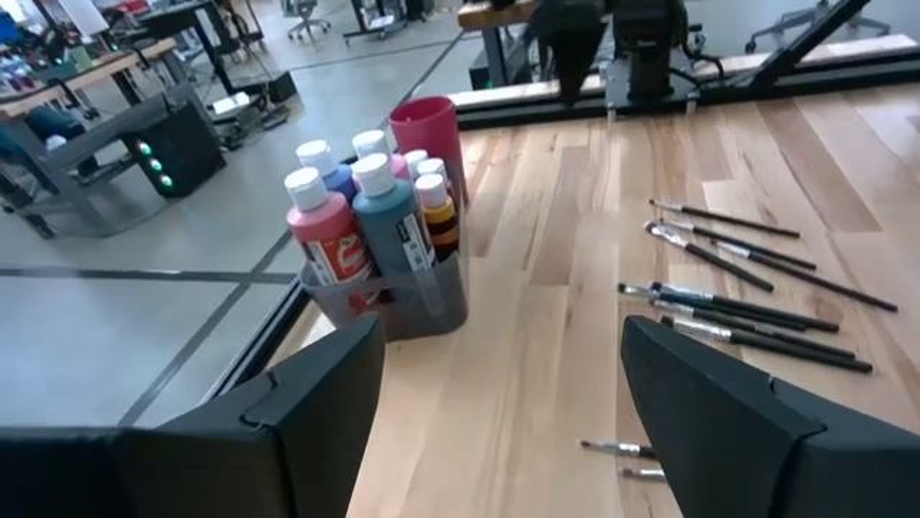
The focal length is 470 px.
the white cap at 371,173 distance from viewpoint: 343 millimetres
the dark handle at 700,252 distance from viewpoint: 426 millimetres
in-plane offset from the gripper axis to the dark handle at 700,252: right by 208 millimetres, down by 81 millimetres
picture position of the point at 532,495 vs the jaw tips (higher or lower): lower
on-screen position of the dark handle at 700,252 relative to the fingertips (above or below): above
